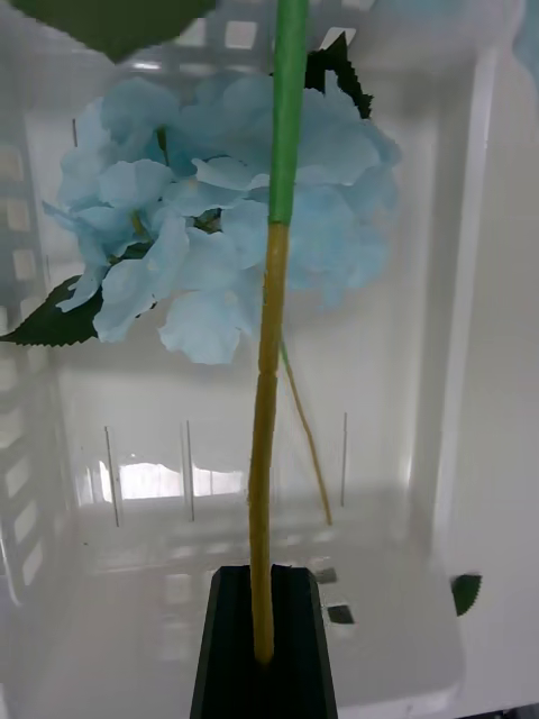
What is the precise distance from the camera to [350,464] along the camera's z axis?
32.1 centimetres

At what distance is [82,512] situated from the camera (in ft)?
0.969

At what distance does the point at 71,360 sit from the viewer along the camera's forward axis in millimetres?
268

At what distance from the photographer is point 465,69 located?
9.44 inches

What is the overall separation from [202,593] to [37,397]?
0.162 metres

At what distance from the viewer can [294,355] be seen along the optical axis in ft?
0.959

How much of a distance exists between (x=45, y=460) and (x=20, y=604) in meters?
0.077

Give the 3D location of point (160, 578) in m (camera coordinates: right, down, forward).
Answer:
(-0.072, 0.147, 0.294)

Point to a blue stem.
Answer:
(271, 370)

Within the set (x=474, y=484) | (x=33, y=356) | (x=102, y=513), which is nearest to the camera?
(x=33, y=356)

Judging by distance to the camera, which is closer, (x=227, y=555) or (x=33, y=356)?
(x=33, y=356)

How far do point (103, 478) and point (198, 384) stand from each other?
0.294 ft

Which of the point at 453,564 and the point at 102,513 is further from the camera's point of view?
the point at 453,564

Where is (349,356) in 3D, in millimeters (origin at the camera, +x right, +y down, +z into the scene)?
(56, -2, 300)

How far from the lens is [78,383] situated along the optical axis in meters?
0.273

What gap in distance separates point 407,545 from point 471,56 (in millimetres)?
311

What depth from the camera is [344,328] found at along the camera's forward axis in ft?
0.964

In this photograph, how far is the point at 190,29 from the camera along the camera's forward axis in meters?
0.212
